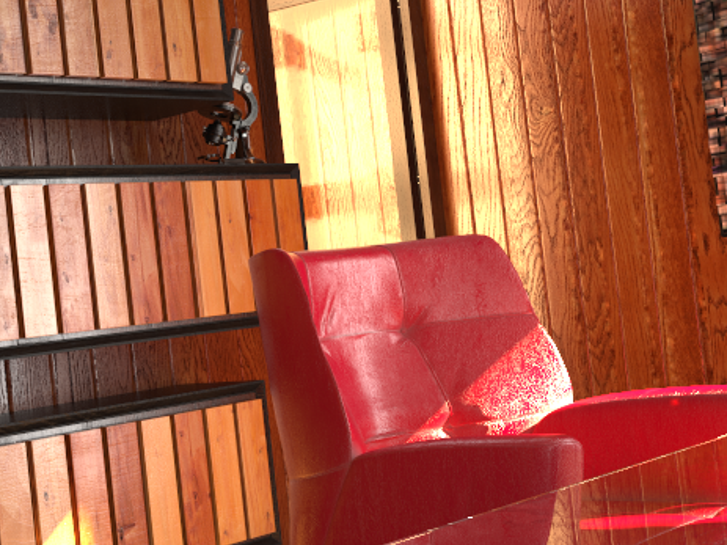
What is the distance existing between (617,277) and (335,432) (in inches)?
80.7

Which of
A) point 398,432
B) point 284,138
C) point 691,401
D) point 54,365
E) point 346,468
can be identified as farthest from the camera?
point 284,138

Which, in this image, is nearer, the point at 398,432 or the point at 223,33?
the point at 398,432

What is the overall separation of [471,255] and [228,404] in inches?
35.2

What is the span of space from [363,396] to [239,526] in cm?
91

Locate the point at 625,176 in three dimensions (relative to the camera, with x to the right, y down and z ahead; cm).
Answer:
(73, -27, 391)

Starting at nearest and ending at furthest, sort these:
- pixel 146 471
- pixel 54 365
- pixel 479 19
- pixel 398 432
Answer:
pixel 398 432 < pixel 146 471 < pixel 54 365 < pixel 479 19

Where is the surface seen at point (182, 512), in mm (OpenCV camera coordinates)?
(-396, 526, 3053)

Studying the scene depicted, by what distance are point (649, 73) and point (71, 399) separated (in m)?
1.80

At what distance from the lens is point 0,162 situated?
3.15 metres

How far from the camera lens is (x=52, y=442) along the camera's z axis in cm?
281

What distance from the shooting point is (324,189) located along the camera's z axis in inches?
178

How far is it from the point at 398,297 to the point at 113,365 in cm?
109

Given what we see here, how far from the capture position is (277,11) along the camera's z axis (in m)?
4.58

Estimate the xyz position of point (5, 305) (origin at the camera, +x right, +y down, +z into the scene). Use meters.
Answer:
(-0.71, 0.07, 2.75)

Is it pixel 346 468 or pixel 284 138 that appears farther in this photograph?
pixel 284 138

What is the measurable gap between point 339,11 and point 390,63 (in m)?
0.26

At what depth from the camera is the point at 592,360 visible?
13.2ft

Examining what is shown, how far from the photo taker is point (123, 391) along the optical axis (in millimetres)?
3350

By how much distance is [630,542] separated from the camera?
1.21 m

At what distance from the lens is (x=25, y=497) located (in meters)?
2.75

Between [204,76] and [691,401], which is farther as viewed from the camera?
[204,76]

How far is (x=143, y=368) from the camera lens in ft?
11.2
